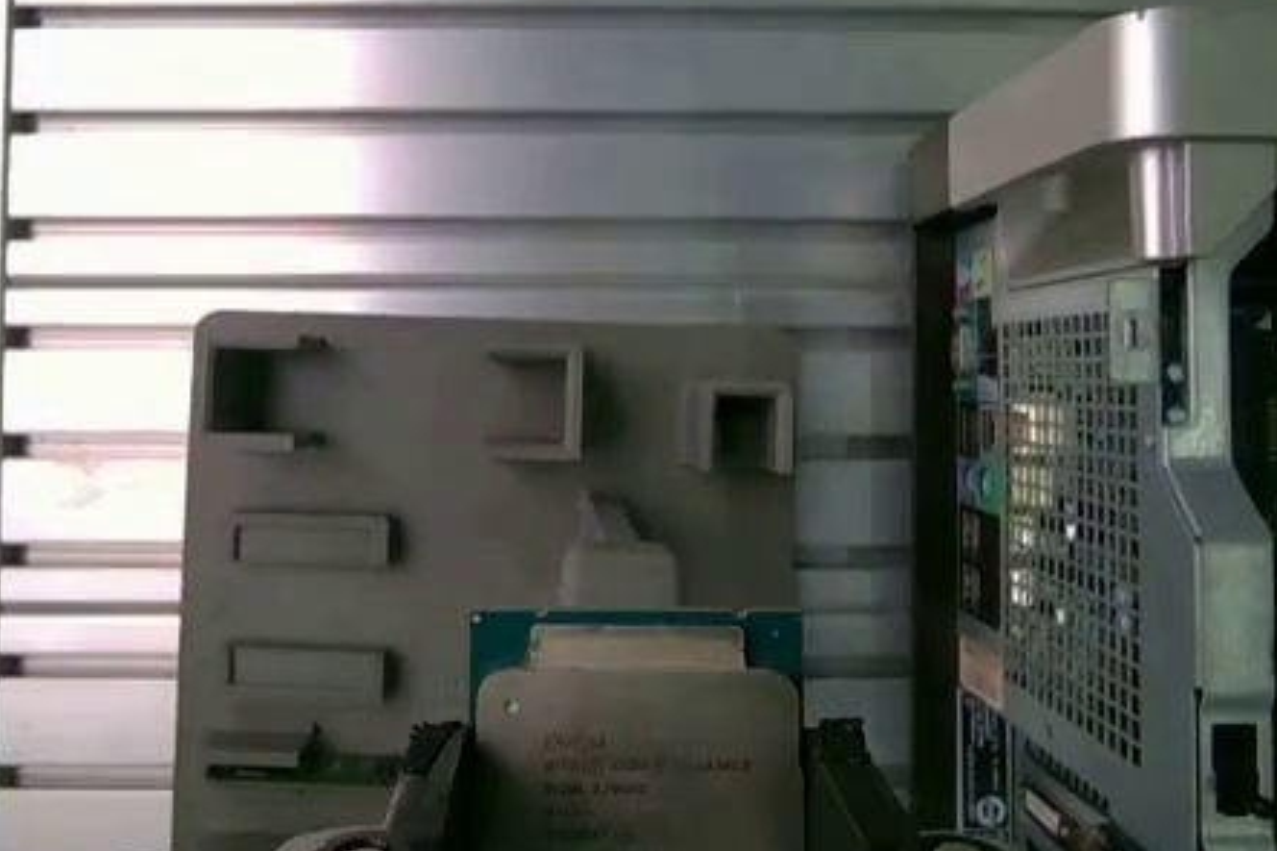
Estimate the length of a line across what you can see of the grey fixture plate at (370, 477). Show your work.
Physical size ≈ 22.6 cm
Edge pixels: (182, 586), (810, 608)
Size in pixels = √((810 − 182)² + (608 − 586)²) = 628 px
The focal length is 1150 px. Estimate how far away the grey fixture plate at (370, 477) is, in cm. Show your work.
Depth = focal length × physical size / size in pixels = 1150 × 22.6 / 628 = 41.4 cm
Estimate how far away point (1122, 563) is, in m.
0.281
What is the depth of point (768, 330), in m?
0.416
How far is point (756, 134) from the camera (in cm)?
42.3
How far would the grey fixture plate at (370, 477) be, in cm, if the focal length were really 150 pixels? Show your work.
Depth = focal length × physical size / size in pixels = 150 × 22.6 / 628 = 5.4 cm
